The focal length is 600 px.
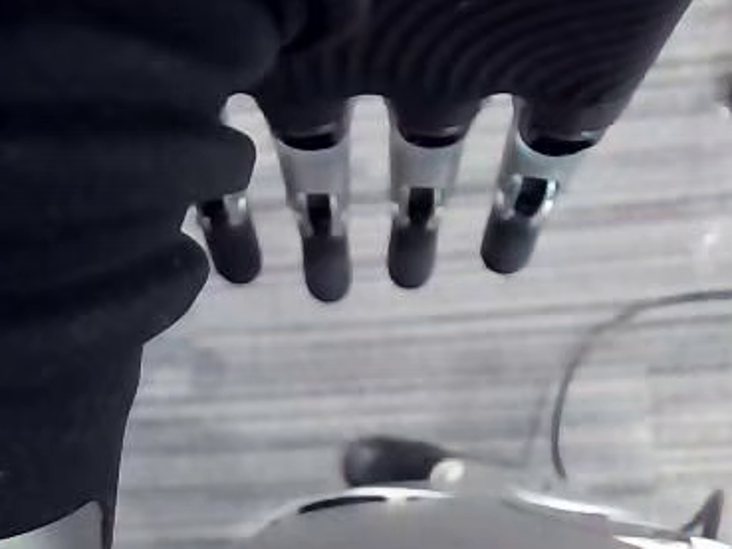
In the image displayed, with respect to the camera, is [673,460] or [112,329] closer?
[112,329]

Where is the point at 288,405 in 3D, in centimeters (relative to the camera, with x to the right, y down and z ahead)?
(-8.1, 13.9, 62.8)

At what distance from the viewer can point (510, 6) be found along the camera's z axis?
6.9 cm

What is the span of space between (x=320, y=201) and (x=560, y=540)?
0.279 feet

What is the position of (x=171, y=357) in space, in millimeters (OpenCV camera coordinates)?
(-211, 92, 666)

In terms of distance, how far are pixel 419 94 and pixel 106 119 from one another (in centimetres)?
4.7

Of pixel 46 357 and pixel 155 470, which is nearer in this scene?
pixel 46 357

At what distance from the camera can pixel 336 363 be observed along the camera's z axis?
2.071 feet

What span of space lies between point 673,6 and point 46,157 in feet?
0.23

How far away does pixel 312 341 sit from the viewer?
2.105ft

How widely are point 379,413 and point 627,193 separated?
1.118 feet

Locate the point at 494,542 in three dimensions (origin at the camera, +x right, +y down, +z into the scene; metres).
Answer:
(0.024, 0.049, 0.103)

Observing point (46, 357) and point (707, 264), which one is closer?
point (46, 357)

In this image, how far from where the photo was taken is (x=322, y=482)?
0.60m

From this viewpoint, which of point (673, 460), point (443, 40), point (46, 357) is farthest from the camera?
point (673, 460)

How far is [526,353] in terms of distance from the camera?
59.9cm

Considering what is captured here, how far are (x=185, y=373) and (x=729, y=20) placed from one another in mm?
680

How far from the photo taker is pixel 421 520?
0.371ft

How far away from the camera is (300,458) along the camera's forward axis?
611mm

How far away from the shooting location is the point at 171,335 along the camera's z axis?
67.3cm

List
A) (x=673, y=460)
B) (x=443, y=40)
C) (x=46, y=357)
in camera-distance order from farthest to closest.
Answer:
1. (x=673, y=460)
2. (x=443, y=40)
3. (x=46, y=357)

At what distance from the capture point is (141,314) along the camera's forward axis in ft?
0.19

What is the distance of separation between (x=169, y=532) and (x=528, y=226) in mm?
602
